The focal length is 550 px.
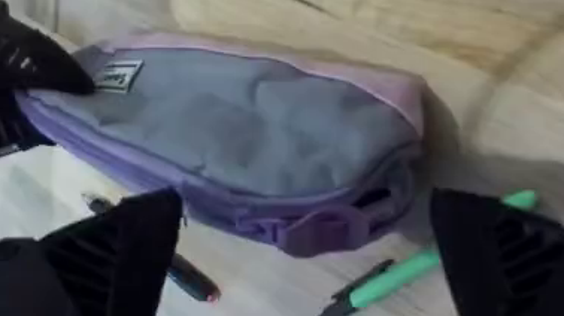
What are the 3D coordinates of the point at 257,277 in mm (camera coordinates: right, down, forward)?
(-15, 76, 343)

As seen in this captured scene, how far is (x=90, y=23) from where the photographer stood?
39.2 centimetres

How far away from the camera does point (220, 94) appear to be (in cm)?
24.4

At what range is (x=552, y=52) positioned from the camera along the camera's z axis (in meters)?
0.215

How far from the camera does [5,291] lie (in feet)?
0.414

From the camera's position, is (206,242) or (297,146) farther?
(206,242)

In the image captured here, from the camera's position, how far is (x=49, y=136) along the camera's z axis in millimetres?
264

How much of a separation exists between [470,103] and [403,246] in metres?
0.081

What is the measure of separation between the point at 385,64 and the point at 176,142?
106 mm

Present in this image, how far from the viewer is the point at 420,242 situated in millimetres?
267

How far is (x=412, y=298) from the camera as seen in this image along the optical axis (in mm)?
278

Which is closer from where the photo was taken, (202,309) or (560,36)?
(560,36)

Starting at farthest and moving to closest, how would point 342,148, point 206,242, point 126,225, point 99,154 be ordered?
1. point 206,242
2. point 99,154
3. point 342,148
4. point 126,225

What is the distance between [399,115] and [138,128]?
0.112 m

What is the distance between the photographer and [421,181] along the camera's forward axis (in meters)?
0.261

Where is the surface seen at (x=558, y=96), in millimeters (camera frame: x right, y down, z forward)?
(112, -25, 216)

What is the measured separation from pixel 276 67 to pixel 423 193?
3.63 inches

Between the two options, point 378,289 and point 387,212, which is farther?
point 378,289

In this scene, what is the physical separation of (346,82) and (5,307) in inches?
6.25

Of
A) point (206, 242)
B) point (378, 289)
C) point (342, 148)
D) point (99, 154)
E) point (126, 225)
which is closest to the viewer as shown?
point (126, 225)

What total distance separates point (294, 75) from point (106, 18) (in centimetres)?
19.4

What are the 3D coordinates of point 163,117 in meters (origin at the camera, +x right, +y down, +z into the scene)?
(-0.052, -0.018, 0.242)

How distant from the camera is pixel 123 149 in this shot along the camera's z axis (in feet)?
0.760
